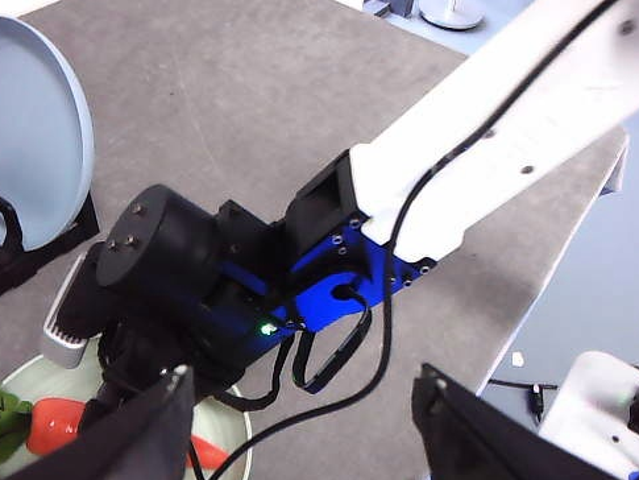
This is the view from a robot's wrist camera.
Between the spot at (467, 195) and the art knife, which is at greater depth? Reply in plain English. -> The camera can't see the art knife from here.
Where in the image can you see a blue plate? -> (7, 125)
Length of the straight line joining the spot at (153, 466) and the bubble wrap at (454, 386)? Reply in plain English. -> I can't spot any bubble wrap.
